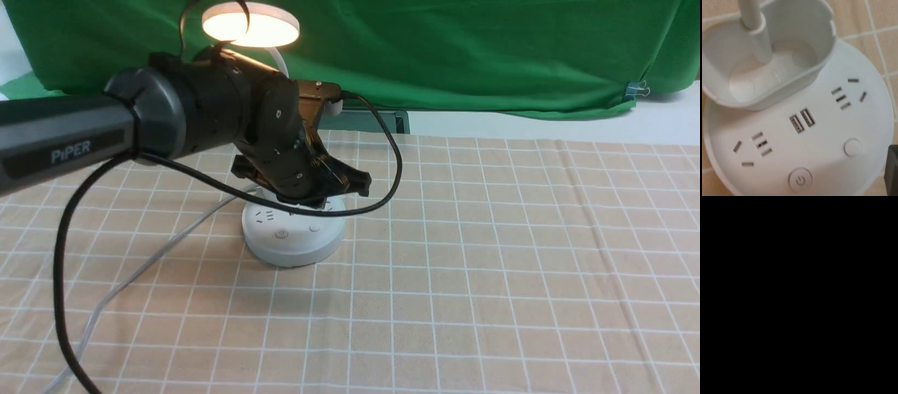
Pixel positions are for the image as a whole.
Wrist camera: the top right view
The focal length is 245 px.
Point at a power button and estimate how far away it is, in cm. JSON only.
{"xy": [799, 179], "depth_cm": 15.5}
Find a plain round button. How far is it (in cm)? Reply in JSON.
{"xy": [853, 147], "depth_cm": 16.0}
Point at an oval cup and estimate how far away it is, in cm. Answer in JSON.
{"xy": [759, 60], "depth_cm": 15.9}
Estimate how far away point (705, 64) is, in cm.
12.3
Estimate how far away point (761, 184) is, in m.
0.154
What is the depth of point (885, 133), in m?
0.165
